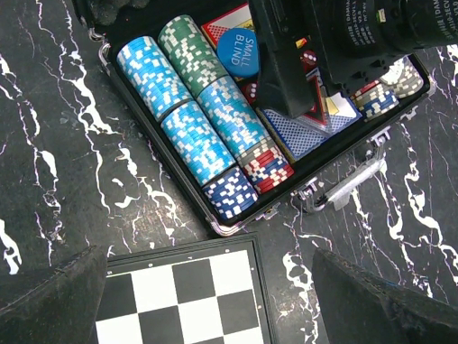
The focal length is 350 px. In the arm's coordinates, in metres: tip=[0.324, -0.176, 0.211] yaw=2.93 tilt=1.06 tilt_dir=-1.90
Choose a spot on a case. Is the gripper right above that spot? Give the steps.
Case: at (134, 23)
Going straight down, the gripper lands at: (169, 265)
Gap right in the image ≈ -0.041 m
Gap up in the image ≈ 0.215 m
Image right, in the arm's axes = (cos(yaw), sin(yaw)) = (cos(2.93), sin(2.93)) = (-0.978, 0.210)
Image up, in the arm's axes = (-sin(yaw), cos(yaw)) = (-0.210, -0.978)
Move = gap right × image right + gap up × image up = -0.041 × (-0.978, 0.210) + 0.215 × (-0.210, -0.978) = (-0.005, -0.219) m
Goal = tip + move = (0.324, -0.176) + (-0.005, -0.219) = (0.319, -0.395) m
Length of the move = √((-0.005)² + (-0.219)²) = 0.219 m
Lined up (within 0.02 m)? 0.219 ≥ 0.02, so no
